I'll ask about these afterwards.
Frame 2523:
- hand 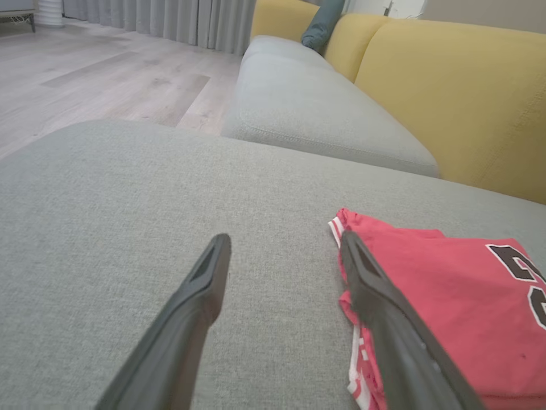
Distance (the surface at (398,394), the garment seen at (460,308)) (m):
0.18
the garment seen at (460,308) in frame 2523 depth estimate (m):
0.20
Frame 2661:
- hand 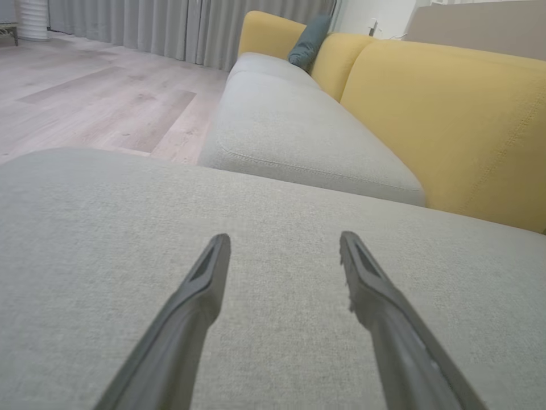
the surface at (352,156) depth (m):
0.68
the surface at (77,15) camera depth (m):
3.12
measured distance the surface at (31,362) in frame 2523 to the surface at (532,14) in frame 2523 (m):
1.46
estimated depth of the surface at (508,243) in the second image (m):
0.42
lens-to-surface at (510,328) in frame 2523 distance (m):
0.19
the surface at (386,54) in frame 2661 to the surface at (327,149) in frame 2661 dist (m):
0.77
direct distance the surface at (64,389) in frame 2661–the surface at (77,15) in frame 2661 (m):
4.24
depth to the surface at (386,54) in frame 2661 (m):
1.15
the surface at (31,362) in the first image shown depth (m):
0.15
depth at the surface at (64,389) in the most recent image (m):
0.15
